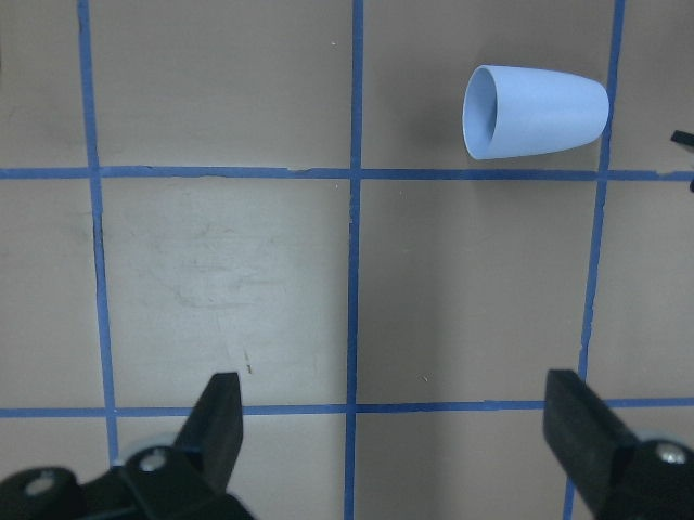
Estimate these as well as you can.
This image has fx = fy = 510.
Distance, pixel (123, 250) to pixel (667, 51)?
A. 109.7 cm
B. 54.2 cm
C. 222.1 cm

B.

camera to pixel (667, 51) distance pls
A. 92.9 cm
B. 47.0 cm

B.

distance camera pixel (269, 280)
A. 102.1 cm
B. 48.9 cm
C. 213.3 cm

B.

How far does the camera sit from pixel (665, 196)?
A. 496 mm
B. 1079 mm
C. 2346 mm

A.

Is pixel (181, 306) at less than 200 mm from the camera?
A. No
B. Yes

A.

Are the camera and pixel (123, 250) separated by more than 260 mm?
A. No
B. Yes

B.

